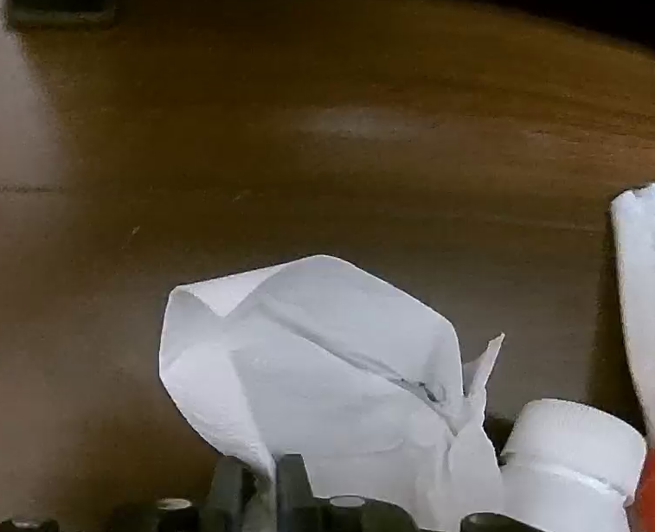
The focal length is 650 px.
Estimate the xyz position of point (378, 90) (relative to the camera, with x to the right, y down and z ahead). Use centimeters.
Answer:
(1.6, -5.2, 18.7)

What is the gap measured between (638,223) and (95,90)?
17.4 centimetres

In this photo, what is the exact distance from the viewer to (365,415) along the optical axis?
0.13 m

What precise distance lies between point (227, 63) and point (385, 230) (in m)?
0.07

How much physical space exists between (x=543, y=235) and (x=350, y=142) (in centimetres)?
6.6

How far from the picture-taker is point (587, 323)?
189 millimetres

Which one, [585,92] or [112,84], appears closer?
[112,84]

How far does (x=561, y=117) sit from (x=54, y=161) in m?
0.16

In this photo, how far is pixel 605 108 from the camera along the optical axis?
21.4 cm

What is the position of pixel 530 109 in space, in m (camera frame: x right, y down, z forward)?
(0.068, -0.052, 0.202)

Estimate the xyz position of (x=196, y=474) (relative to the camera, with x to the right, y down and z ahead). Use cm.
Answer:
(-3.1, 5.0, 14.8)

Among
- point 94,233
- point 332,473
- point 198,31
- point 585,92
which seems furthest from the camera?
point 585,92

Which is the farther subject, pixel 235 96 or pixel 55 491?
pixel 235 96

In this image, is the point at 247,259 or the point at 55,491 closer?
the point at 55,491

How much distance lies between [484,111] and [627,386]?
0.10m

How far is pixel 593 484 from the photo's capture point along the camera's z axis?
0.14 metres

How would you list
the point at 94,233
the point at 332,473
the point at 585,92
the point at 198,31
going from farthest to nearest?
the point at 585,92, the point at 198,31, the point at 94,233, the point at 332,473

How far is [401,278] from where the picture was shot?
0.570 feet

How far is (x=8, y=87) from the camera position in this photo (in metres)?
0.16

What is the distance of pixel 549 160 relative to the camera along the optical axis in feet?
0.65

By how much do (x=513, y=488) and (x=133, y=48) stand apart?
0.502 ft

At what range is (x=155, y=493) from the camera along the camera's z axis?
14.4cm

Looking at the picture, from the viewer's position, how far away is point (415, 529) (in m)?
0.09
